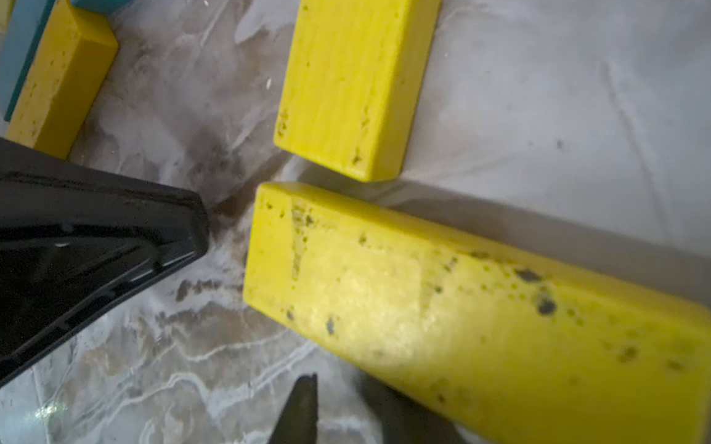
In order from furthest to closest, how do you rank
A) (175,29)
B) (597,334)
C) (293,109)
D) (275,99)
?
1. (175,29)
2. (275,99)
3. (293,109)
4. (597,334)

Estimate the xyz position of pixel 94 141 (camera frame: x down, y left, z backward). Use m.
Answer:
(-0.033, 0.112, -0.174)

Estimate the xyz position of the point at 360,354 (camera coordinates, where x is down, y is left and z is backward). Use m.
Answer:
(0.024, -0.001, -0.087)

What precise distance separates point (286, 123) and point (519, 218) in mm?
54

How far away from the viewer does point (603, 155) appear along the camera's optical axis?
73 millimetres

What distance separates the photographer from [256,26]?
0.116 metres

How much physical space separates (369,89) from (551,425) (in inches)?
2.42

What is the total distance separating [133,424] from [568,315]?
0.552 ft

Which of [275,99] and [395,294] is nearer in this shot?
[395,294]

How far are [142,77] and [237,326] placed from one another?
0.094 meters

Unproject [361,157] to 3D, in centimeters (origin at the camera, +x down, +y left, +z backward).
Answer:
(-1.3, -0.1, -8.4)

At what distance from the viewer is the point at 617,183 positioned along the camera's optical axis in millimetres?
73

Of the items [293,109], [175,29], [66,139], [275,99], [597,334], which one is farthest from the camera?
[66,139]

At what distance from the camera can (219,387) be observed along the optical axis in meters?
0.139

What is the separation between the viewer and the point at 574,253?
0.078m

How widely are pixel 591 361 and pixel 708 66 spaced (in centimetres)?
4.7

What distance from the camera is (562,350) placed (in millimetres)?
66

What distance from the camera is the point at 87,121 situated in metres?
0.176

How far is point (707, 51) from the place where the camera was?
63mm

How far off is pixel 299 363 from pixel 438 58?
0.082m

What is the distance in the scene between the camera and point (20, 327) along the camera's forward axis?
12.0 cm

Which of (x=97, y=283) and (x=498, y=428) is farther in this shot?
(x=97, y=283)

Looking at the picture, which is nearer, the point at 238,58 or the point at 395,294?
the point at 395,294
